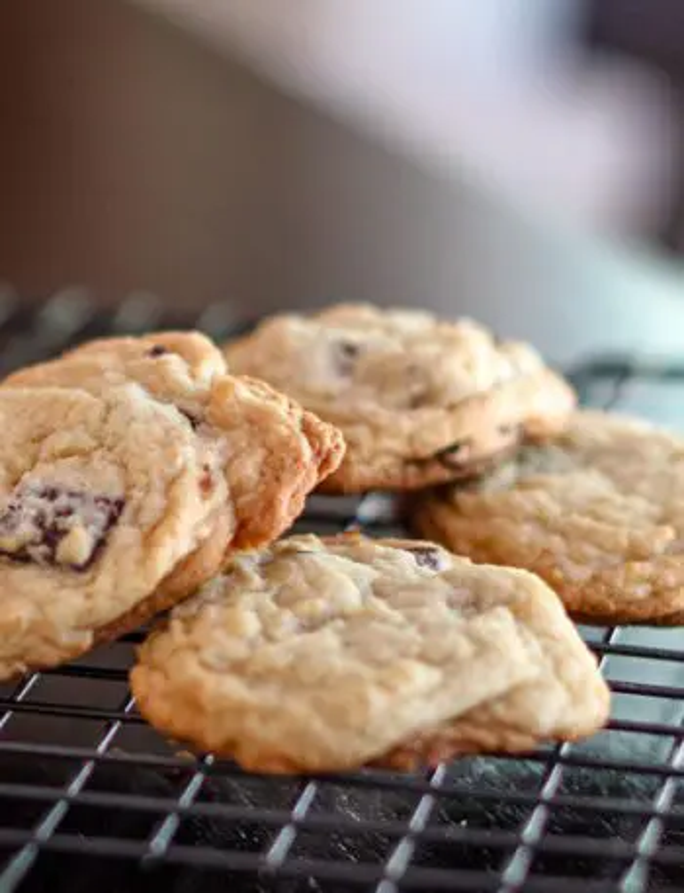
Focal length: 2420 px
<question>How much distance separates the camera from point 378,667? A rough figure will do.</question>
<answer>384 millimetres.</answer>
<question>How far back from the lens is the cookie near 366,659? A rough figure will do.</question>
<answer>386 millimetres.</answer>
<question>Please estimate how far point 378,667 lies from the cookie near 366,659. A rough figure will do.</question>
<answer>3 millimetres.</answer>
<question>Depth estimate for point 124,432, please. A rough figure will do.</question>
<answer>420 millimetres.</answer>
<question>Please report the distance between the lens and point 6,538. A rough figure will do.</question>
<answer>408 millimetres.</answer>
